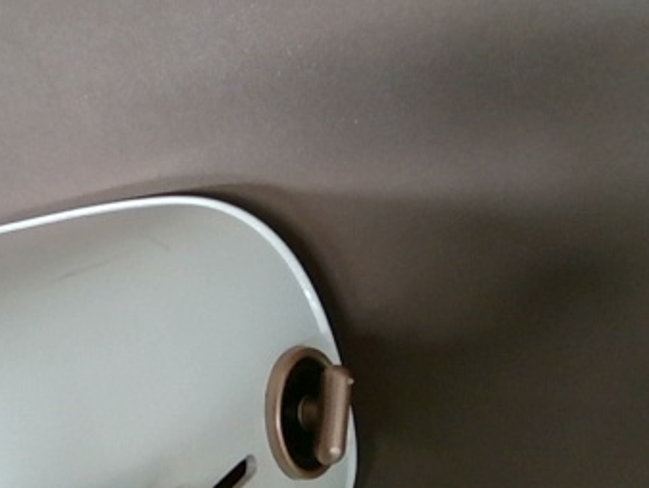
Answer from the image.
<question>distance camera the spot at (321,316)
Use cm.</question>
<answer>Roughly 23.9cm from the viewpoint.</answer>
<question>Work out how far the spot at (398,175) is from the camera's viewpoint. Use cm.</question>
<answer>The camera is 23.4cm from the spot at (398,175).</answer>
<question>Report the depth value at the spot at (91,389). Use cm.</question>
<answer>The spot at (91,389) sits about 16.1cm away.</answer>
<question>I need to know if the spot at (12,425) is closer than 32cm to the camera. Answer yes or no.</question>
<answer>yes</answer>
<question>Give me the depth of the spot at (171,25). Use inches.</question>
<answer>The depth is 10.0in.</answer>
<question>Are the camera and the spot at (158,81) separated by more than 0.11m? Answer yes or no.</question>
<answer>yes</answer>
